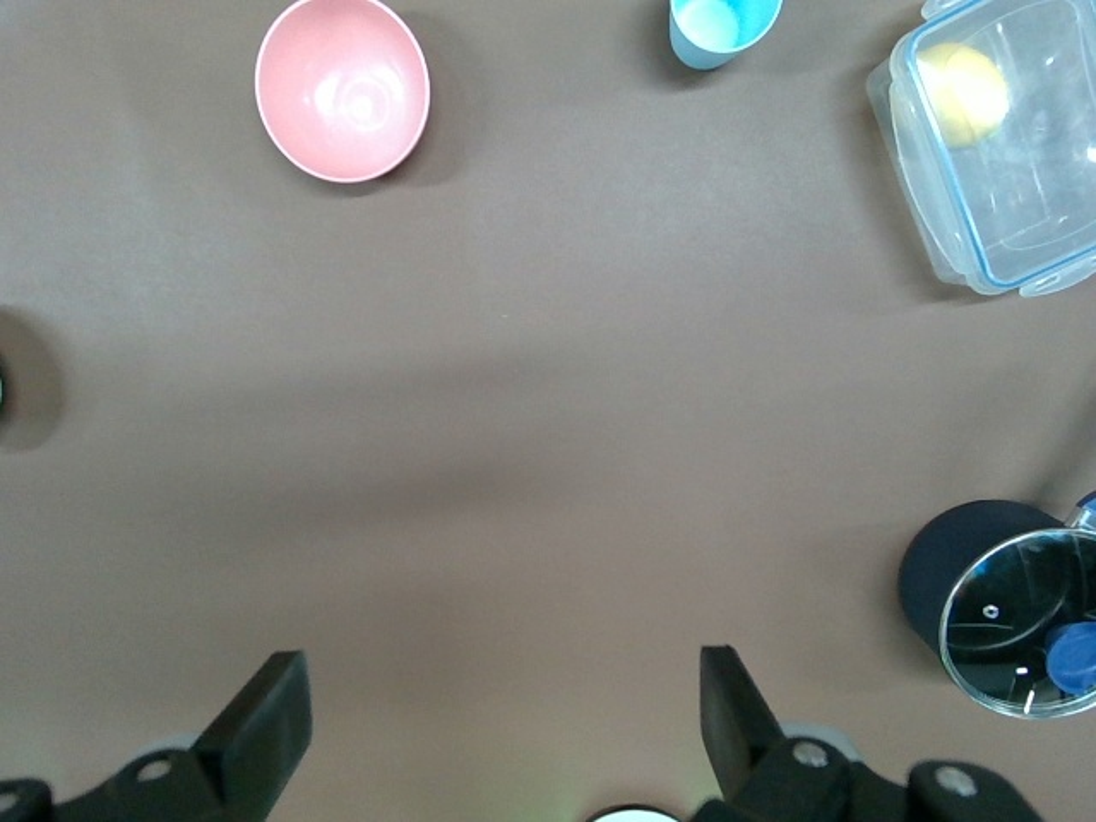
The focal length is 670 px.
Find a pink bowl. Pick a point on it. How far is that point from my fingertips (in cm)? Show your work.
Where the fingertips would meet: at (508, 655), depth ≈ 16.4 cm
Pink bowl: at (339, 67), depth ≈ 53.9 cm
Forward = object depth - fingertip depth = 53.9 - 16.4 = 37.5 cm
Right of the fingertips ≈ -16.3 cm
Down from the fingertips ≈ -34.3 cm
Straight-line distance = sqrt(forward^2 + right^2 + down^2) = sqrt(37.5^2 + (-16.3)^2 + (-34.3)^2) = 53.4 cm
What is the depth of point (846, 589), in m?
0.638
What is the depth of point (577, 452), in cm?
61.6
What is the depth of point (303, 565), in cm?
65.4
